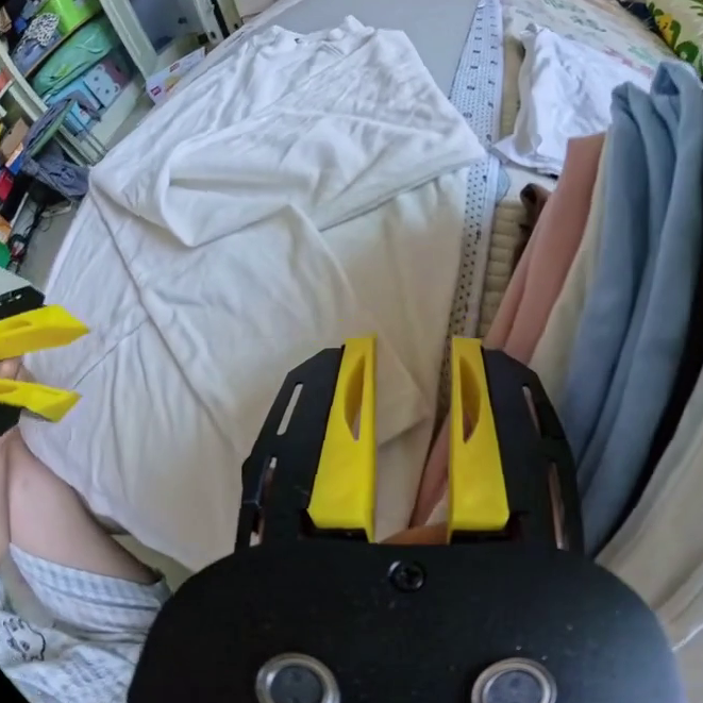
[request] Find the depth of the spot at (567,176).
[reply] Maybe 15 centimetres.
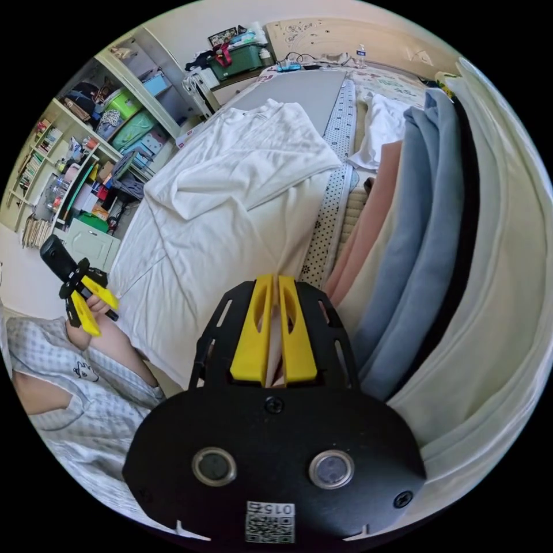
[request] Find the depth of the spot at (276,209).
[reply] Maybe 23 centimetres.
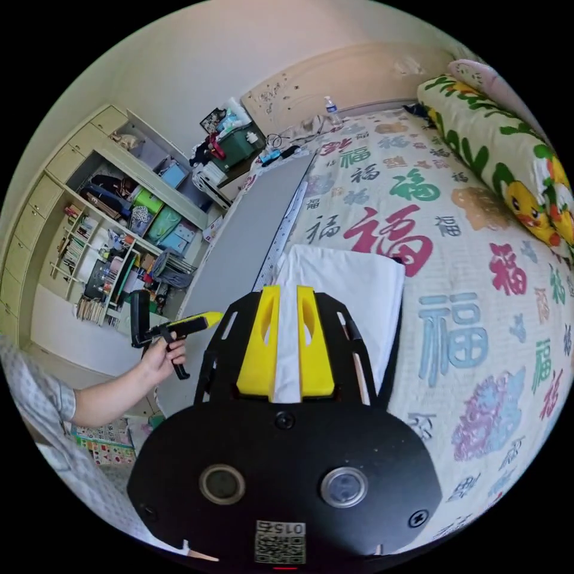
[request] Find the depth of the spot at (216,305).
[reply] Maybe 66 centimetres.
